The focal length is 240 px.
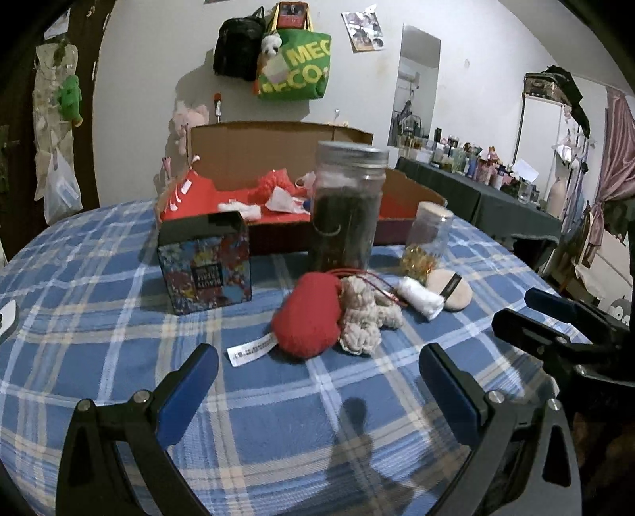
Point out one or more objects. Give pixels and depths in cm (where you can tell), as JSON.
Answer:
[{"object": "blue plaid tablecloth", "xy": [99, 278]}, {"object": "red plush", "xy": [310, 318], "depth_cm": 15.5}]

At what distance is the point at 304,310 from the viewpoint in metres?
0.158

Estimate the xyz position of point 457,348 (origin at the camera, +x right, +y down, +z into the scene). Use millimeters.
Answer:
(115, 60, 170)

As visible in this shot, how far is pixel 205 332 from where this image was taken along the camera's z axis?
16.3 cm

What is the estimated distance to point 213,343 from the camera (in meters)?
0.156

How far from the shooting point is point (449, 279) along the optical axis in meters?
0.229

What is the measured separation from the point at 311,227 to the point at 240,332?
0.334 feet

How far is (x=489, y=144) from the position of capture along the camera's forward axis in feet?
4.347

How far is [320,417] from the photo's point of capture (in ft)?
0.397

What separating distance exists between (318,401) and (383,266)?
175mm

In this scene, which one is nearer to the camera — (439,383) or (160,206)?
(439,383)

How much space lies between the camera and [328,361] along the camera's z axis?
6.12 inches

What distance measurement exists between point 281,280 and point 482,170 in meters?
1.454

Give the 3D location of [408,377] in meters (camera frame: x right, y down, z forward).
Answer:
(0.062, 0.070, 0.148)

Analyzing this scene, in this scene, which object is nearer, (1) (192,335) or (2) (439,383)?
(2) (439,383)

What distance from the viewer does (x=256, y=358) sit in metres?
0.150

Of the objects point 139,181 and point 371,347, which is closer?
point 371,347

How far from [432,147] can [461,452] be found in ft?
5.110
